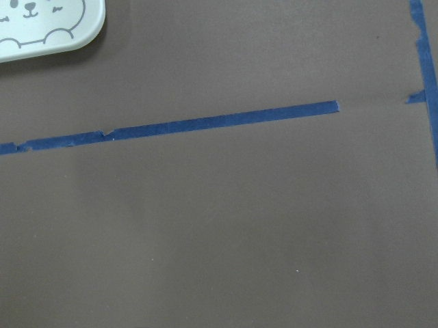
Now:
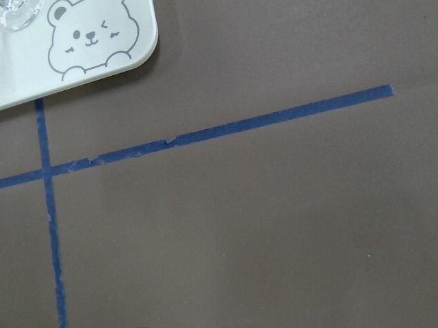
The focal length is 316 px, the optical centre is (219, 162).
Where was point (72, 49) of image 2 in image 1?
[7, 19]
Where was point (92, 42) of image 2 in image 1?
[30, 14]
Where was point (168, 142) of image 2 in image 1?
[105, 134]
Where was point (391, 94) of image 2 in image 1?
[336, 111]
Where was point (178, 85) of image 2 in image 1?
[123, 74]
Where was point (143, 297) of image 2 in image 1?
[62, 298]
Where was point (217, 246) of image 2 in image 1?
[146, 250]
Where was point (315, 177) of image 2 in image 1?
[253, 187]
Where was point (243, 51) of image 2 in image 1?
[195, 47]
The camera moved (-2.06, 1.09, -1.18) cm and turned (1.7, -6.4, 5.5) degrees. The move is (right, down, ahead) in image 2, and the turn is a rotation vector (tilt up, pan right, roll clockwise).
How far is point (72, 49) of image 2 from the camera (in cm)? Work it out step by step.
Match in image 1: (7, 19)
Lens distortion: small
Corrected for the turn = (7, 19) rotated by (-1.7, 6.4, -5.5) degrees = (46, 57)
Shift in x = 46 - 72 = -26 px
Pixels from centre = 46 - 219 = -173 px
Depth = (focal length * move right - pixels from centre * move ahead) / shift = (316 * (-2.06) - (-173) * (-1.18)) / (-26) = (-650.96 - 204.14) / (-26) = -855.1 / (-26) = 32.9 cm
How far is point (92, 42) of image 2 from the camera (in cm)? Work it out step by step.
Match in image 1: (30, 14)
Lens distortion: small
Corrected for the turn = (30, 14) rotated by (-1.7, 6.4, -5.5) degrees = (65, 49)
Shift in x = 65 - 92 = -27 px
Pixels from centre = 65 - 219 = -154 px
Depth = (focal length * move right - pixels from centre * move ahead) / shift = (316 * (-2.06) - (-154) * (-1.18)) / (-27) = (-650.96 - 181.72) / (-27) = -832.68 / (-27) = 30.8 cm
